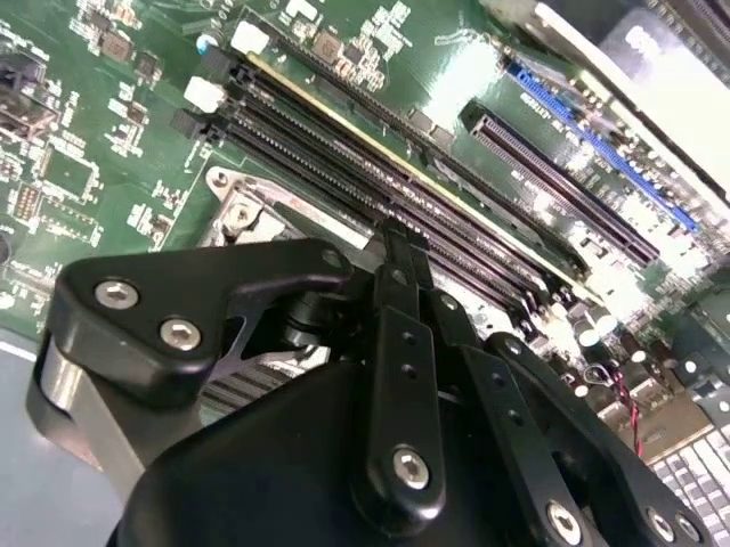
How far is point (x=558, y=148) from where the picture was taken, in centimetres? 15.4 cm or so.
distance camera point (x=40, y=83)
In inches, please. Roughly 5.6 in from the viewpoint.
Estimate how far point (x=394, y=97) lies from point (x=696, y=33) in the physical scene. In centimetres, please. The distance is about 9.1 cm.
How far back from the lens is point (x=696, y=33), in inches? About 5.2 in.
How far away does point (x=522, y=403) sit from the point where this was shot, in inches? That's 3.5 in.
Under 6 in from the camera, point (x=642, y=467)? Yes.
